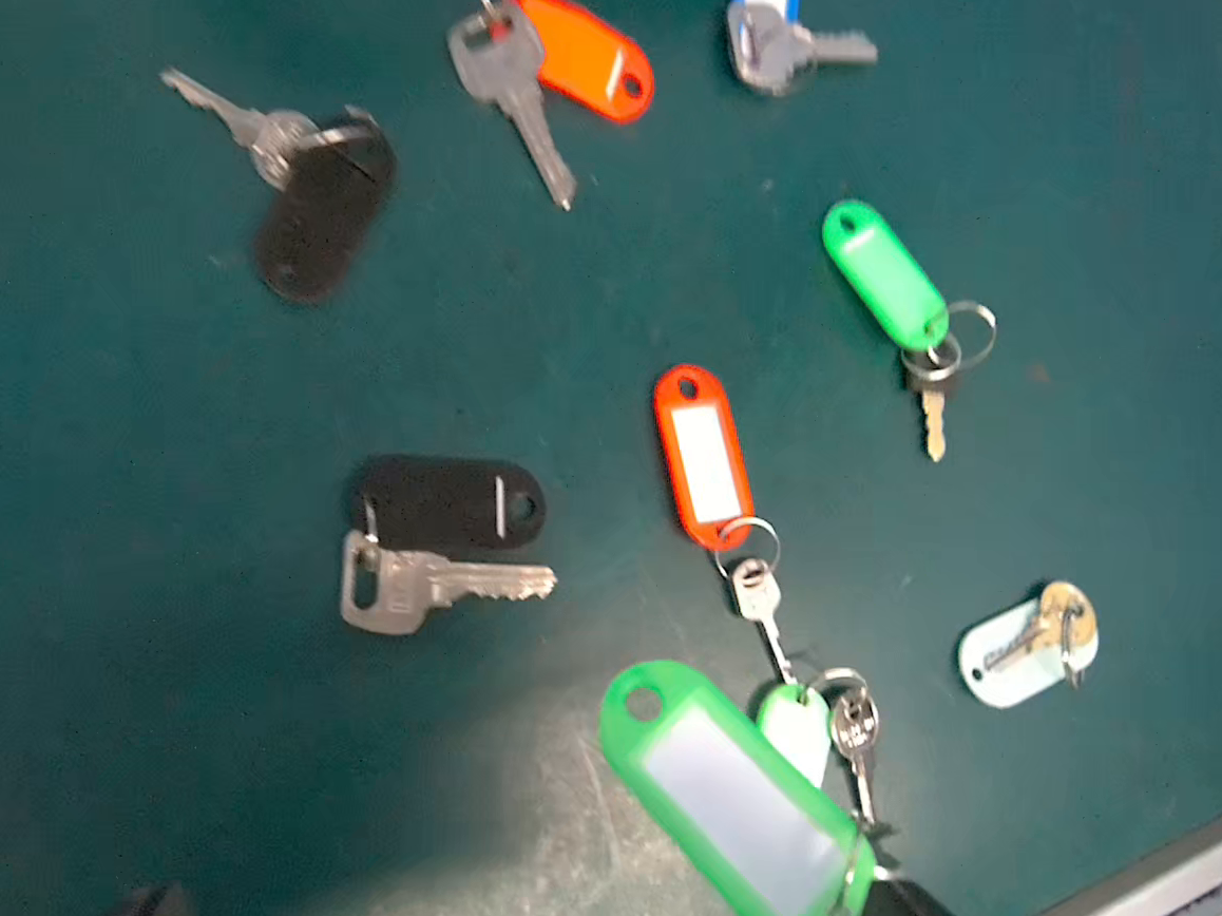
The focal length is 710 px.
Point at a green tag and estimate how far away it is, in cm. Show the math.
Position in the image: (863, 245)
Opposite edges: (833, 206), (936, 345)
Span in the image = √((936 − 833)² + (345 − 206)²) = 173 px
Physical span ≈ 4.9 cm
Distance from the camera = focal length × physical span ÷ span in the image = 710 × 4.9 ÷ 173 = 20.1 cm
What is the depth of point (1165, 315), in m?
0.238
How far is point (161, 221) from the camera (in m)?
0.169
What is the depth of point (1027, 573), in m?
0.213
